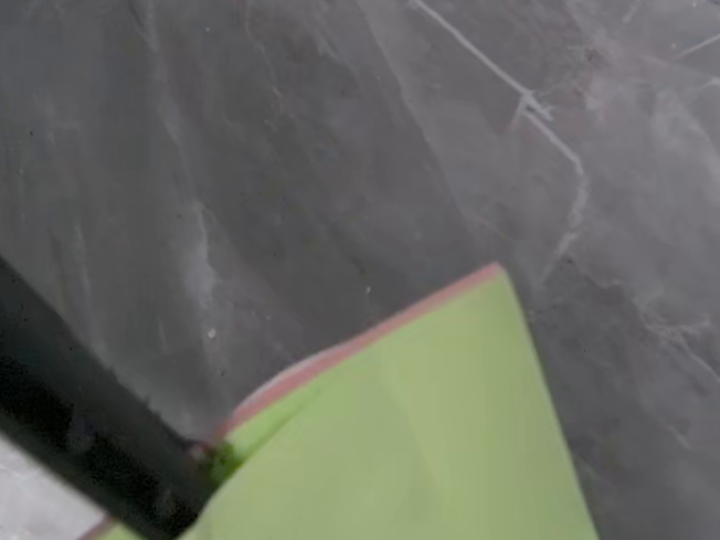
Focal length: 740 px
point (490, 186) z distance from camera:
0.210 m
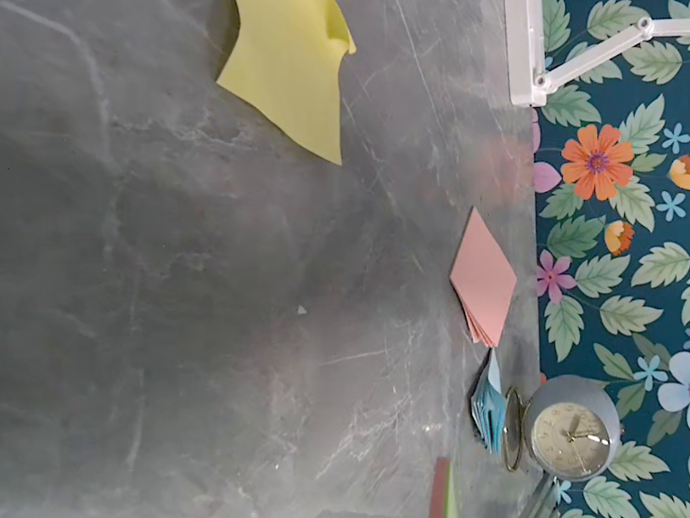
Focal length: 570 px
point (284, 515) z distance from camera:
0.247 m
